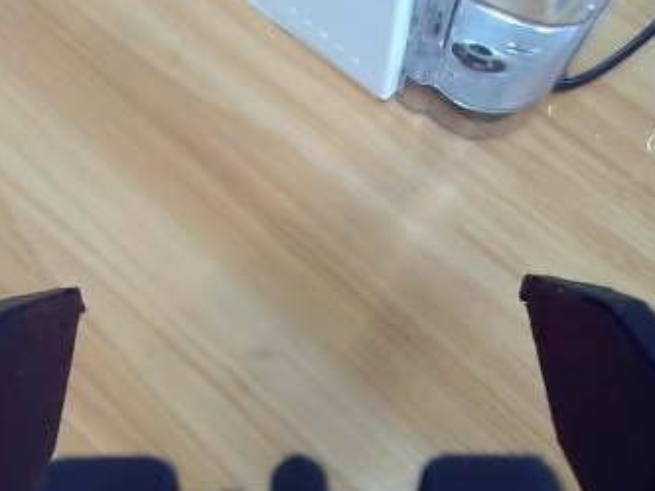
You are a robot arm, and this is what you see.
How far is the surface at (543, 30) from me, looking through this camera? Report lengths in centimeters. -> 26.8cm
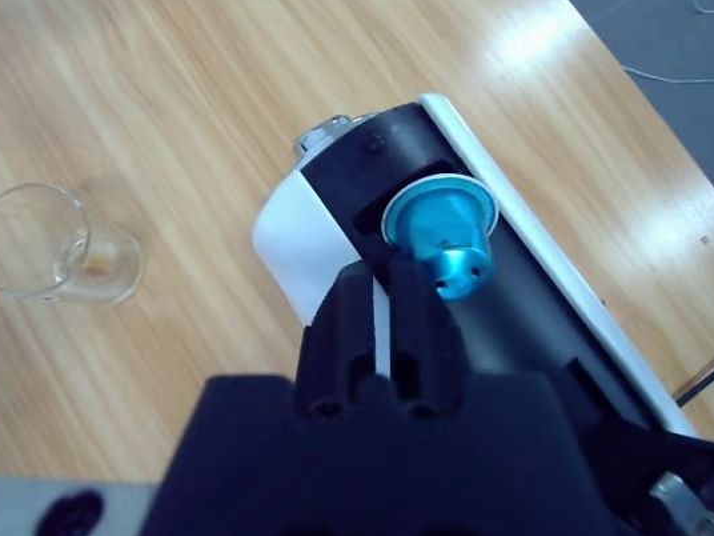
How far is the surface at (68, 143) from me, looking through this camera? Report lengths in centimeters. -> 35.1cm
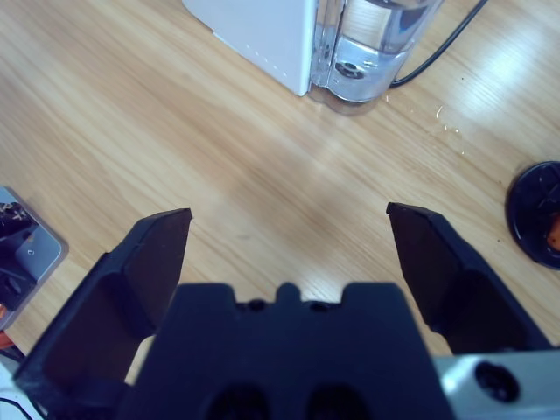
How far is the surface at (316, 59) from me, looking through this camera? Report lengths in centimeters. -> 22.7cm
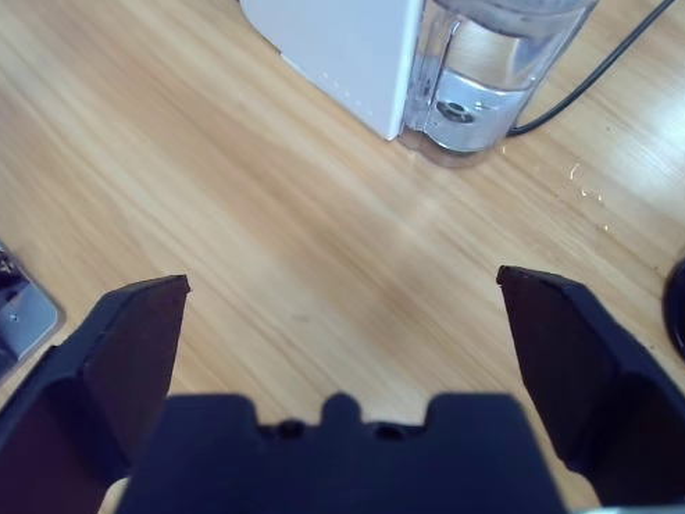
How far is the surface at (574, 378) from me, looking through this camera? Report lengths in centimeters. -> 8.4cm
